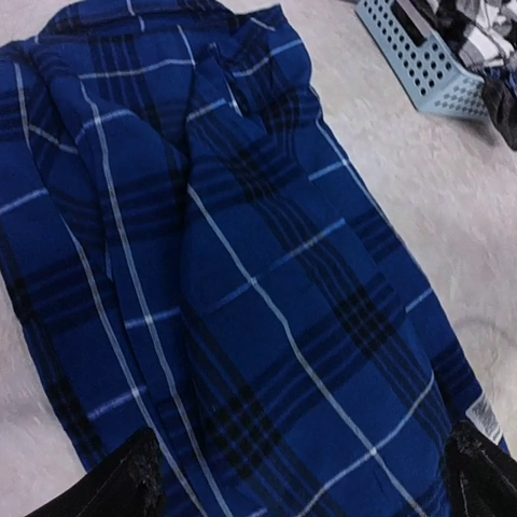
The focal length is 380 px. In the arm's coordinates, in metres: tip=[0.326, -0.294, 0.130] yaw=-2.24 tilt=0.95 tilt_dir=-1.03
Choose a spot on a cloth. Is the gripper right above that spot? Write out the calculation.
Cloth: pixel (217, 291)
Where the gripper would land: (219, 433)
Offset right in the image ≈ -0.005 m
Offset up in the image ≈ 0.072 m
Image right, in the arm's axes = (cos(yaw), sin(yaw)) = (cos(-2.24), sin(-2.24)) = (-0.620, -0.784)
Image up, in the arm's axes = (-sin(yaw), cos(yaw)) = (0.784, -0.620)
Move = offset right · image right + offset up · image up = -0.005 · (-0.620, -0.784) + 0.072 · (0.784, -0.620) = (0.060, -0.041) m
Target = tip + move = (0.326, -0.294) + (0.060, -0.041) = (0.386, -0.335) m
Distance to move = √(0.060² + (-0.041)²) = 0.073 m
Lined up (within 0.02 m)? 0.073 ≥ 0.02, so no
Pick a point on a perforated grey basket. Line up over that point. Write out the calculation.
Perforated grey basket: pixel (439, 86)
Where the gripper would land: (219, 433)
Offset right in the image ≈ 0.211 m
Offset up in the image ≈ 0.328 m
Image right, in the arm's axes = (cos(yaw), sin(yaw)) = (cos(-2.24), sin(-2.24)) = (-0.620, -0.784)
Image up, in the arm's axes = (-sin(yaw), cos(yaw)) = (0.784, -0.620)
Move = offset right · image right + offset up · image up = 0.211 · (-0.620, -0.784) + 0.328 · (0.784, -0.620) = (0.126, -0.369) m
Target = tip + move = (0.326, -0.294) + (0.126, -0.369) = (0.452, -0.663) m
Distance to move = √(0.126² + (-0.369)²) = 0.390 m
Lined up already (within 0.02 m)? 0.390 ≥ 0.02, so no
